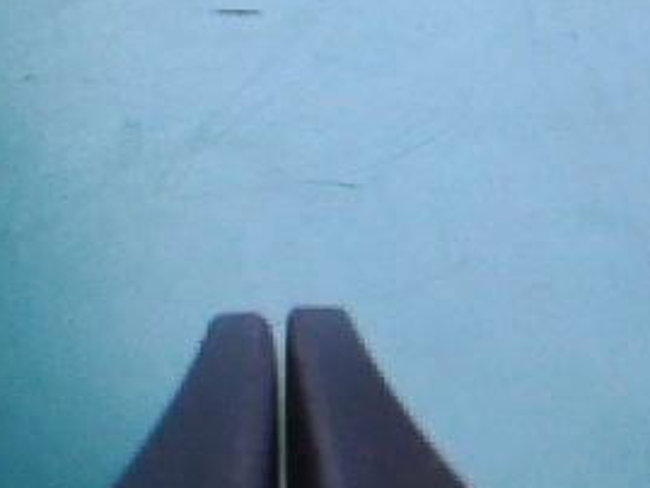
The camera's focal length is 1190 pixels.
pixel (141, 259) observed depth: 8.9 inches
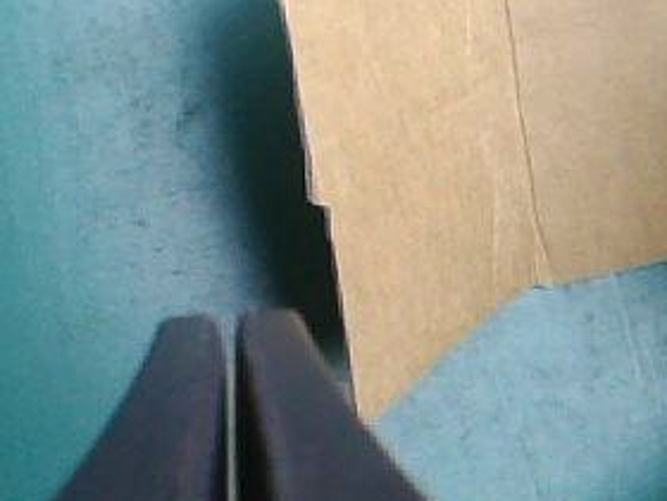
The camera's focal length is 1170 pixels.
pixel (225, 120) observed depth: 13.8 inches
